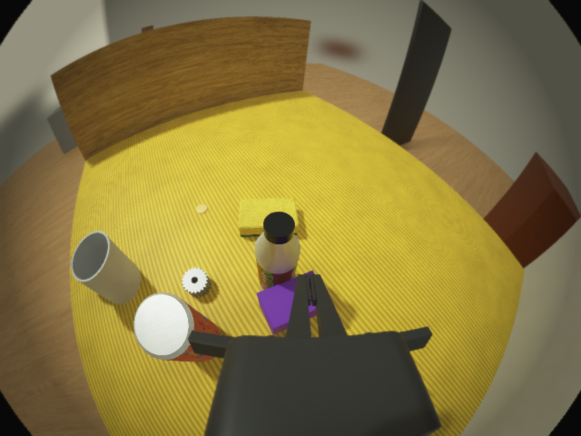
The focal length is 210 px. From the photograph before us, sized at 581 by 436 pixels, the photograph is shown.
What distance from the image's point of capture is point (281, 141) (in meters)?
0.552

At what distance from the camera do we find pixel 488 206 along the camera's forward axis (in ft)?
5.269

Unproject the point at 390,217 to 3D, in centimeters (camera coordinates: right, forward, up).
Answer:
(21.2, 41.0, 0.1)

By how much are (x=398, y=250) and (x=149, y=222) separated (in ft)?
1.611

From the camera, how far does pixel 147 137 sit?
1.808 ft

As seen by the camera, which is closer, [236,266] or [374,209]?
[236,266]

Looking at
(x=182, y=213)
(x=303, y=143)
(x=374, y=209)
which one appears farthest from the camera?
(x=303, y=143)

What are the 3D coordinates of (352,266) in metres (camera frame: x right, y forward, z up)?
(0.104, 0.335, -0.081)

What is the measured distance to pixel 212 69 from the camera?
59.3 centimetres

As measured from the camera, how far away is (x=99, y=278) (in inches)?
7.43

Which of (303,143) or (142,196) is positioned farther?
(303,143)

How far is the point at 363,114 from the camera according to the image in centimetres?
247.1

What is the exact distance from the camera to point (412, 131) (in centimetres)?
199.4

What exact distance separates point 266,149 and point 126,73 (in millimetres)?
553

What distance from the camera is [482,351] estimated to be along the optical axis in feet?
0.727

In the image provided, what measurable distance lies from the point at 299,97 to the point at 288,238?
0.806 meters

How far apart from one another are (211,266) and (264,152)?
322 mm
